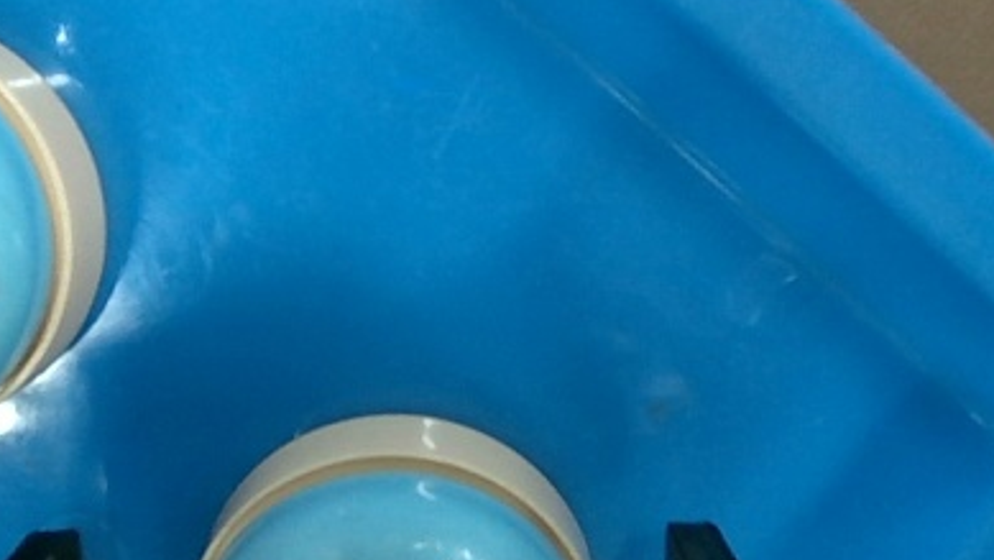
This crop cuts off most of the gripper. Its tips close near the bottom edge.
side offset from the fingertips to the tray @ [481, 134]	Right by 17 mm
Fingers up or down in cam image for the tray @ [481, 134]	Up
